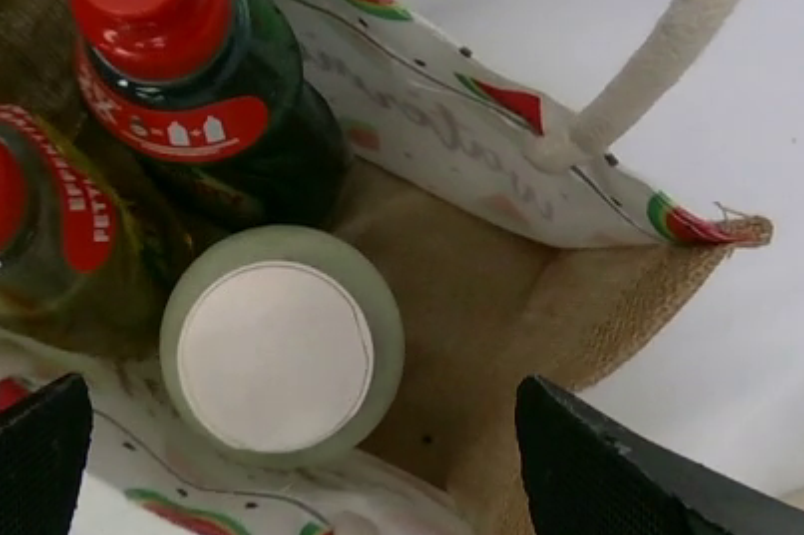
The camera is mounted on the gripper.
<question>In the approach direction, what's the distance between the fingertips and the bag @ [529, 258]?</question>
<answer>14.2 cm.</answer>
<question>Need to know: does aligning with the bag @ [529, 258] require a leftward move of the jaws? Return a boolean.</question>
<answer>False</answer>
